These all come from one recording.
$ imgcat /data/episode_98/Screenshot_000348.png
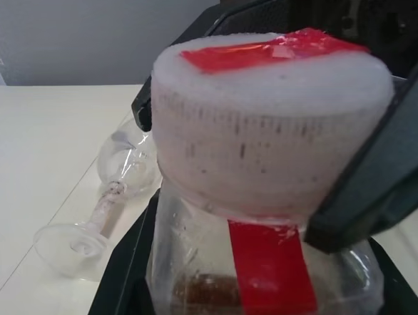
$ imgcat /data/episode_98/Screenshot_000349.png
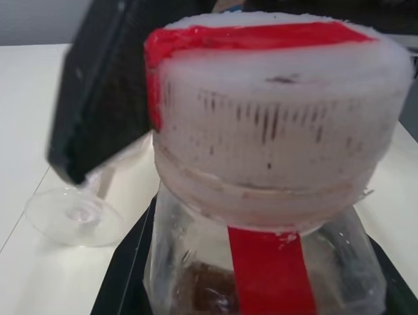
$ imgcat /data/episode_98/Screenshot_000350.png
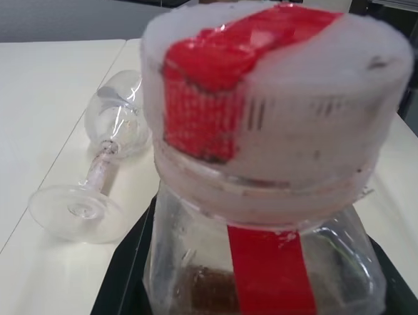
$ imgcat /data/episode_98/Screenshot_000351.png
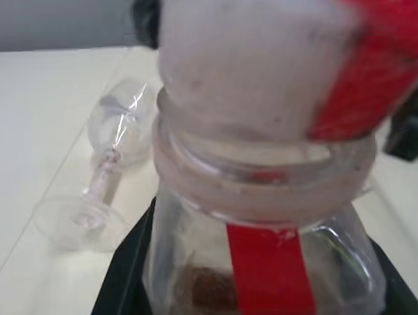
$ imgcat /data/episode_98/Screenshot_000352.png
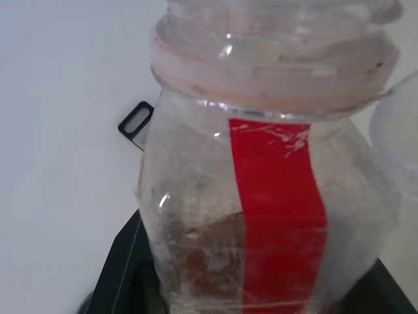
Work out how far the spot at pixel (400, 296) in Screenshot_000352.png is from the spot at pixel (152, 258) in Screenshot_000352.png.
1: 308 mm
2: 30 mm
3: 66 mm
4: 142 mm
3
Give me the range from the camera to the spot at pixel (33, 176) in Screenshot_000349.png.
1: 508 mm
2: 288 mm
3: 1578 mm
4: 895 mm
2
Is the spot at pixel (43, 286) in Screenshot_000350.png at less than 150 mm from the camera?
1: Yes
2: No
2
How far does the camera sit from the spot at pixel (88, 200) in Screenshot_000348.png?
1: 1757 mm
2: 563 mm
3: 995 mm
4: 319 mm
4
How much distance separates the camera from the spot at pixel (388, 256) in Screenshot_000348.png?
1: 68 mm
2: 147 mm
1
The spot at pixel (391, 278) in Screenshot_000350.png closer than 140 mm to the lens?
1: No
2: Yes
2
